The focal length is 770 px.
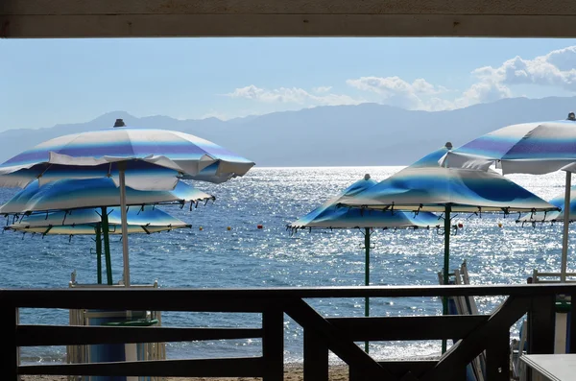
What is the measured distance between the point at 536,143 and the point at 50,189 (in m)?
3.55

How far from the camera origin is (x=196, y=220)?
52031 millimetres

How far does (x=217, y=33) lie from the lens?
283cm

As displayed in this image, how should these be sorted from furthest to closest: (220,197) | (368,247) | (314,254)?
(220,197) > (314,254) > (368,247)

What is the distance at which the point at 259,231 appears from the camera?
43531 millimetres

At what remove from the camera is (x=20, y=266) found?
104 feet

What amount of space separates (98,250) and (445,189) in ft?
11.6

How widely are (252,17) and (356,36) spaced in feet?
1.29

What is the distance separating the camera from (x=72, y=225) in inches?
293

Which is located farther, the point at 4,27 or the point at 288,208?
the point at 288,208

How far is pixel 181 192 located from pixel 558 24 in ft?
12.7

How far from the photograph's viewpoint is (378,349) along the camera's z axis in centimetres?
1518

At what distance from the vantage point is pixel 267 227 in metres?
45.5

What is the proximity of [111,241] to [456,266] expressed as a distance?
64.8ft

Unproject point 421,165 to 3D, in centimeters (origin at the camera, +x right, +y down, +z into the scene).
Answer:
(105, -20, 608)

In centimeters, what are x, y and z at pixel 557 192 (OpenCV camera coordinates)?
(2639, 19, 7569)

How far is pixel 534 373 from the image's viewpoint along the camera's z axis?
2229 millimetres

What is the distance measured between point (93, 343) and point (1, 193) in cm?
7743

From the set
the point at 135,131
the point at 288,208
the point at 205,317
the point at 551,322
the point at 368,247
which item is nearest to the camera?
the point at 551,322

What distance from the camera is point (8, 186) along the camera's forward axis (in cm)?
484

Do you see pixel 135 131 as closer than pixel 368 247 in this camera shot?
Yes

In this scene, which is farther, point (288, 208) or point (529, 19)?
point (288, 208)

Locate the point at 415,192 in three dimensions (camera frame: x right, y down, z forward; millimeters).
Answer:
(935, 14, 5676)
